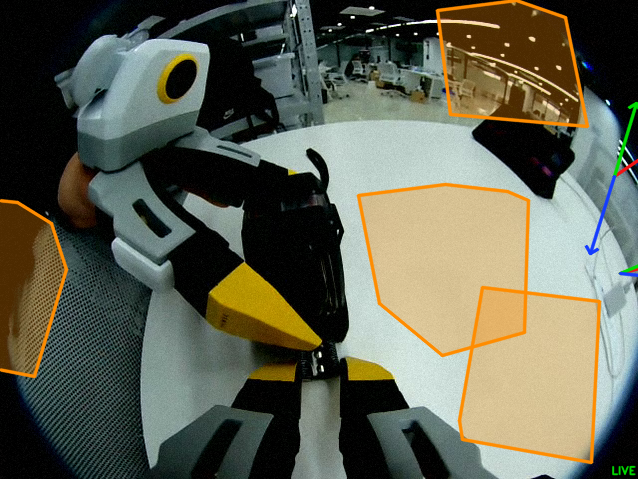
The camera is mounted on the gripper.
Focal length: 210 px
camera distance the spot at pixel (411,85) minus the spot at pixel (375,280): 229cm
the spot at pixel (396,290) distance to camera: 15cm
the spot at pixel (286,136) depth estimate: 37cm
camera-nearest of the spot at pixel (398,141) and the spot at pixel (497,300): the spot at pixel (497,300)
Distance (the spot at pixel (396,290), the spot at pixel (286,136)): 36cm
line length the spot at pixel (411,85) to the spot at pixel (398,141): 368cm
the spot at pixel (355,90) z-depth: 300cm
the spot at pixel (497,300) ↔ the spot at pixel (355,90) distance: 421cm
